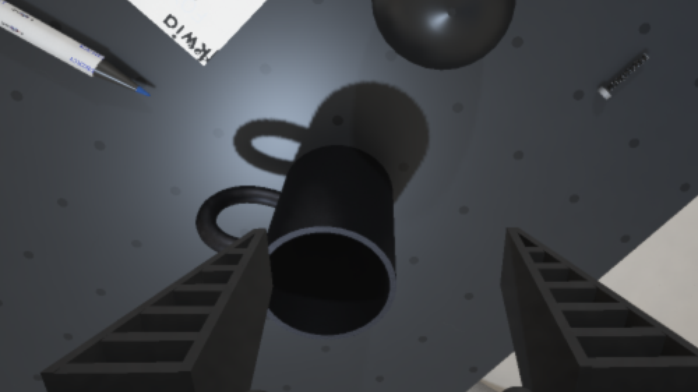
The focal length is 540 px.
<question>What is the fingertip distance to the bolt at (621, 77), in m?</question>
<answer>The bolt at (621, 77) is 0.22 metres away.</answer>
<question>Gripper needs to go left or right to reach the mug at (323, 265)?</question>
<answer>Confirmed: left.</answer>
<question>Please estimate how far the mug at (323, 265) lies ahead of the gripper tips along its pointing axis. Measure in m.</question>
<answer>0.15 metres more.</answer>
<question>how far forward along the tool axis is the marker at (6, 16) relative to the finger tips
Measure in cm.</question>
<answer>It's 17 centimetres.</answer>
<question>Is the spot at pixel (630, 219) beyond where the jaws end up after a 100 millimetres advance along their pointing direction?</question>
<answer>yes</answer>
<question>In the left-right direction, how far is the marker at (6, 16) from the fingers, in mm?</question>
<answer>Just about 190 millimetres left.</answer>
